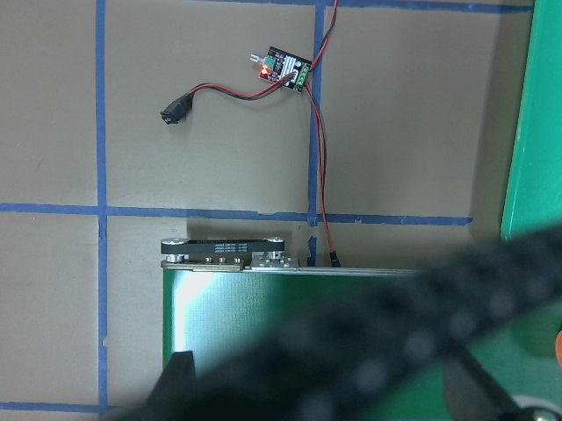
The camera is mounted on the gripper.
Along the camera's viewing axis, the spot at pixel <229, 152> is 46.1 centimeters out.
The 3D distance between the spot at pixel <209, 62> and the spot at pixel <29, 125> comes to 21.5 centimeters.
The spot at pixel <462, 112> is at a depth of 46.1 centimeters.
